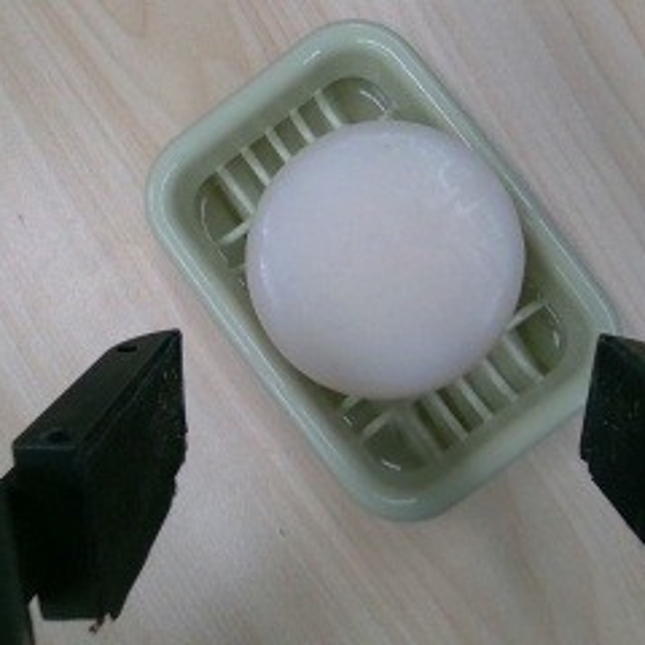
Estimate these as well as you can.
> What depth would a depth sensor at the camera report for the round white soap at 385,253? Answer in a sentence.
The camera sees the round white soap at 385,253 at a depth of 5.1 inches.
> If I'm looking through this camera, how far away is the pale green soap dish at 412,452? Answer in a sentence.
The pale green soap dish at 412,452 sits 6.6 inches from the camera.
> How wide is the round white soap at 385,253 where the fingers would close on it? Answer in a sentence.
Edge to edge, the round white soap at 385,253 spans 2.5 inches.
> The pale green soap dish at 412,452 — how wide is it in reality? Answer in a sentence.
A grasp on the pale green soap dish at 412,452 requires a jaw opening of about 4.6 inches.
